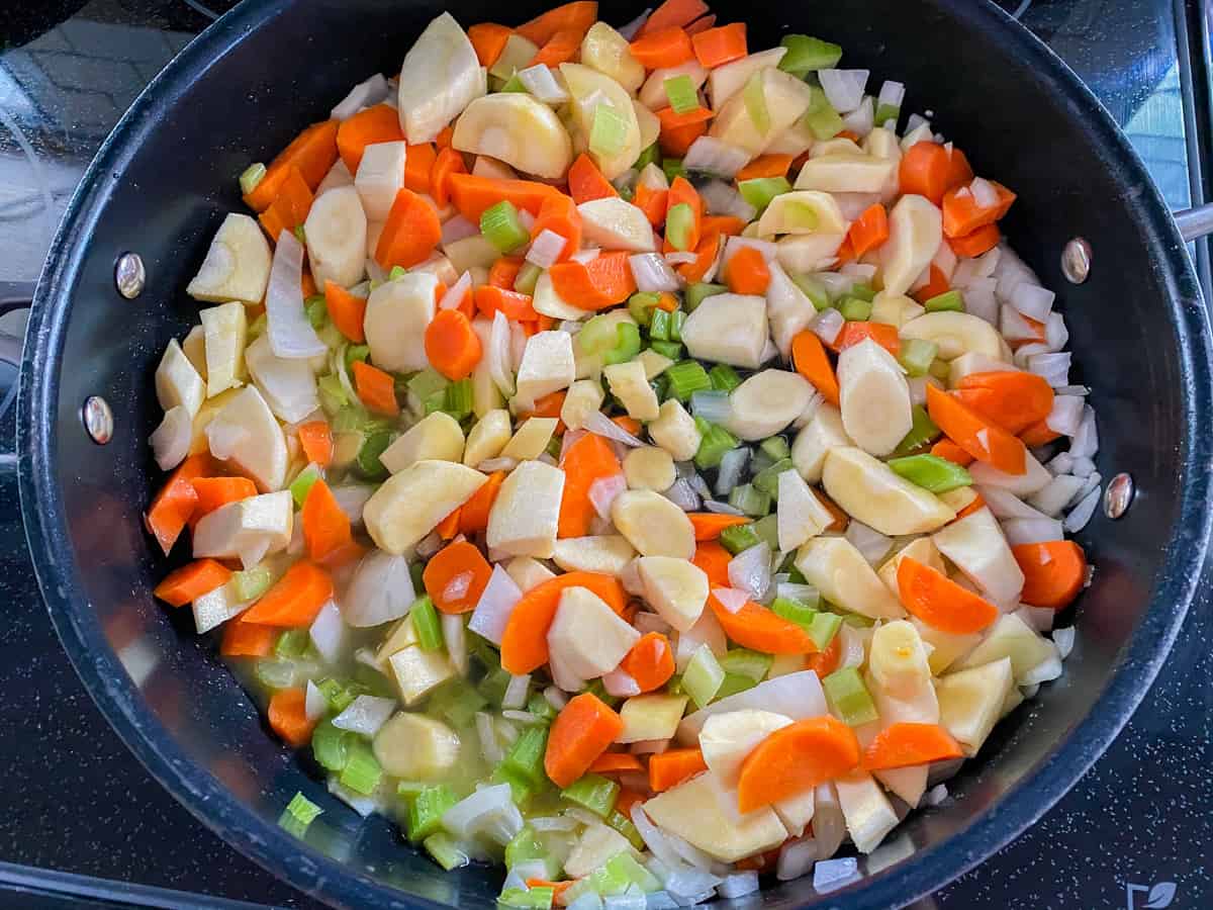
The 3D distance between the white onion piece at (289, 304) and the chopped carrot at (796, 760) comes to 7.5 inches.
The 3D distance between the carrot round at (544, 613) and the parsnip round slice at (880, 495) comes to 3.7 inches.
The 3D distance between pixel (415, 379) and the chopped celery at (930, 472) comes to 5.7 inches.
The 3D distance between pixel (344, 132) and pixel (746, 222) comes to 4.7 inches.
From the lens, the white onion piece at (289, 304) is about 19.1 inches away.
